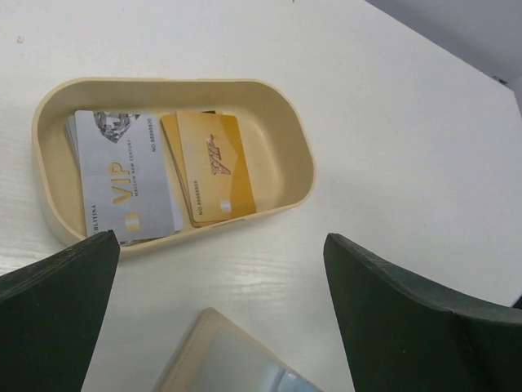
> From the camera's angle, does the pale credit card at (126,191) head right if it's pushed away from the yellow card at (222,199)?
no
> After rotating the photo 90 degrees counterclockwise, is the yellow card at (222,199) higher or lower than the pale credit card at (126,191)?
higher
